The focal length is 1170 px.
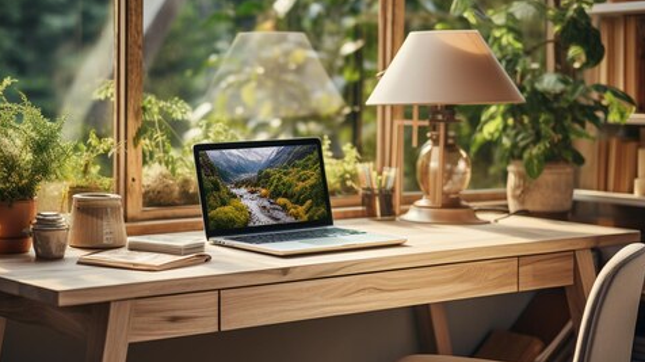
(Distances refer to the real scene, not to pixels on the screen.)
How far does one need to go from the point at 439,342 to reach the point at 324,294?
42.4 inches

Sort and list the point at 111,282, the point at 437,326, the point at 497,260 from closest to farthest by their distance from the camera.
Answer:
the point at 111,282 → the point at 497,260 → the point at 437,326

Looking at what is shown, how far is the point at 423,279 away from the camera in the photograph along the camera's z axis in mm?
3009

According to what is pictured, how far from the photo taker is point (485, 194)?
420 cm

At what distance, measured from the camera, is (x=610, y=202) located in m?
4.00

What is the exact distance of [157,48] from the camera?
3411 millimetres

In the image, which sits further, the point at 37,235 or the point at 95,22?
the point at 95,22

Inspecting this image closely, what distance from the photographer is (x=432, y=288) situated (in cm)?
303

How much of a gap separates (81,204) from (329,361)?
1101 millimetres

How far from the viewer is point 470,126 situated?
13.9ft

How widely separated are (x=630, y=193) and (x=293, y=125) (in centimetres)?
119

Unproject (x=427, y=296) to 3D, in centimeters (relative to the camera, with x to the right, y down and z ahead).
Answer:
(27, 30, 302)

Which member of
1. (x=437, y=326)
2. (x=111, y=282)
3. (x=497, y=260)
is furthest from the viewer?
(x=437, y=326)

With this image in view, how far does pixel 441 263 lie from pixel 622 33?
4.56 feet

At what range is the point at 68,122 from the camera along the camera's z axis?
10.7 ft

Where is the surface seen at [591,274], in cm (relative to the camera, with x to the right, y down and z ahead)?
(78, 27, 339)

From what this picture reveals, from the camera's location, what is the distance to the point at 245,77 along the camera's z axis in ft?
11.9

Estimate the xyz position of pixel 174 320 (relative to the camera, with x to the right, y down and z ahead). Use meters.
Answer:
(-0.32, 0.31, 2.54)

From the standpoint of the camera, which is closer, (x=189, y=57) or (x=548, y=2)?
(x=189, y=57)

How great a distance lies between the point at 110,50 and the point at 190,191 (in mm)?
494

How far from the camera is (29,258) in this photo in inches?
110

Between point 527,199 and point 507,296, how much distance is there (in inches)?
15.1

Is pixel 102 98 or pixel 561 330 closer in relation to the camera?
pixel 102 98
